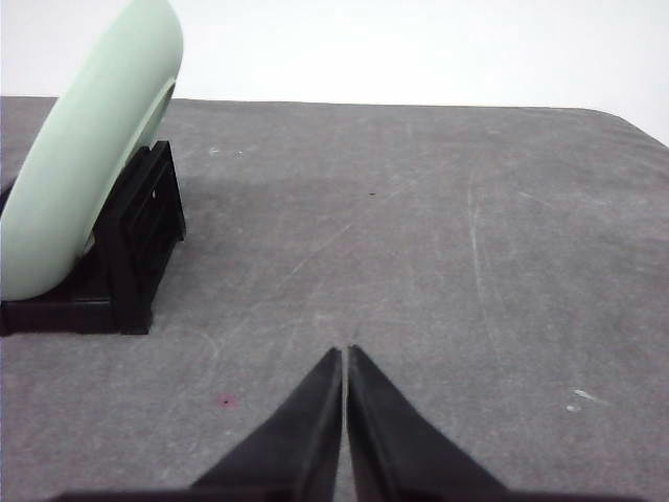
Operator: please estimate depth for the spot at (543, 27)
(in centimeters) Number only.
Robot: 63.3
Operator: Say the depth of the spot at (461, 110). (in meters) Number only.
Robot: 0.683
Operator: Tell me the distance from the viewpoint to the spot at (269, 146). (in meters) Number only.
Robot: 0.544
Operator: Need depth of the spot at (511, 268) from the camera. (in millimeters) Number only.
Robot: 359
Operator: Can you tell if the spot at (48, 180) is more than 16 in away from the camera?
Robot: no
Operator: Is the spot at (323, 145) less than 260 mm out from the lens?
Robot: no
